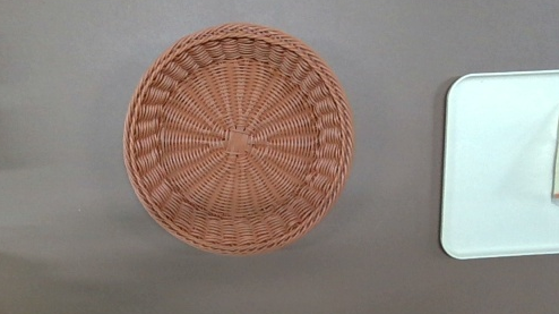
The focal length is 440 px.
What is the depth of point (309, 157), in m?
0.606
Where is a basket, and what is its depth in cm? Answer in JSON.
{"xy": [240, 137], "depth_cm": 60.1}
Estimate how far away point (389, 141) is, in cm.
61.8
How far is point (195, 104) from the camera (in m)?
0.592
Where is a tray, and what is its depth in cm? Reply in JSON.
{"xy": [501, 197], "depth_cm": 63.3}
